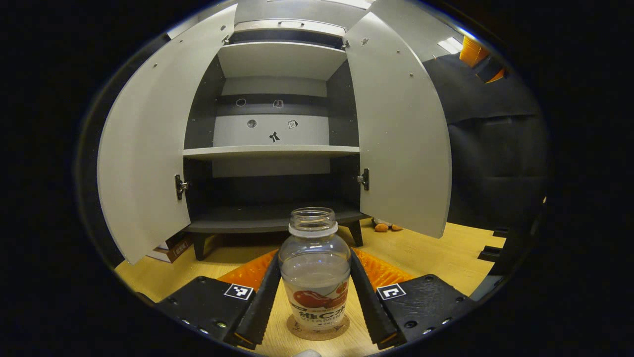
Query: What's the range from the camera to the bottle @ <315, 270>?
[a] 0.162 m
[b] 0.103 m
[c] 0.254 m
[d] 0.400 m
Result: [b] 0.103 m
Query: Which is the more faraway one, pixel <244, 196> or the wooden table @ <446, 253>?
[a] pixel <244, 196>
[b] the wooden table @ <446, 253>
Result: [a] pixel <244, 196>
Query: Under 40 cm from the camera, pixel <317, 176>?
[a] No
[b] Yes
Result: [a] No
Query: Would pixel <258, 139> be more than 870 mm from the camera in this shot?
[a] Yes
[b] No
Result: [b] No
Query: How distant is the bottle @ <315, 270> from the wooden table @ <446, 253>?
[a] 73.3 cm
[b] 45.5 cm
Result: [b] 45.5 cm
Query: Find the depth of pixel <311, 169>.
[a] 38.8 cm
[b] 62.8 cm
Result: [b] 62.8 cm
